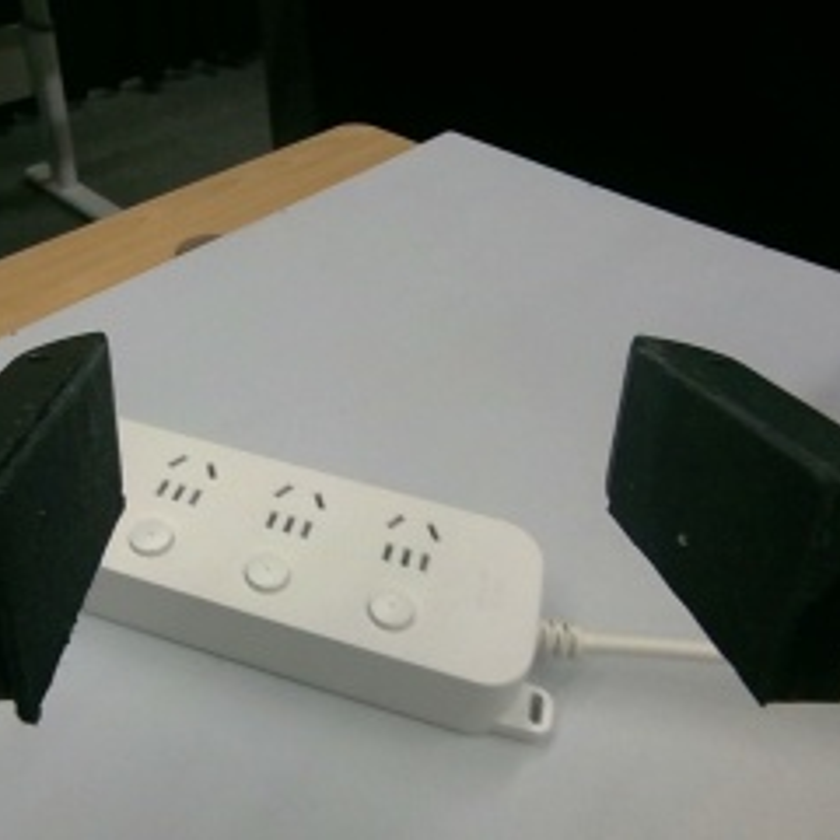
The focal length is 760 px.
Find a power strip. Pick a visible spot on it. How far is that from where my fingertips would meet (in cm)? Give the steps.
Where the fingertips would meet: pixel (379, 433), depth: about 11.2 cm
Power strip: pixel (344, 586), depth: about 25.0 cm
Forward = object depth - fingertip depth = 25.0 - 11.2 = 13.8 cm
Right of the fingertips: about 0.1 cm
Down from the fingertips: about 5.2 cm
Distance = sqrt(forward^2 + right^2 + down^2) = sqrt(13.8^2 + 0.1^2 + 5.2^2) = 14.7 cm
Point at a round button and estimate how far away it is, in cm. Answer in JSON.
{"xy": [390, 607], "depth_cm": 24.4}
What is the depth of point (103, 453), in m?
0.105
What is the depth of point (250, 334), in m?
0.400
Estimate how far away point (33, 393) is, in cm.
9.1
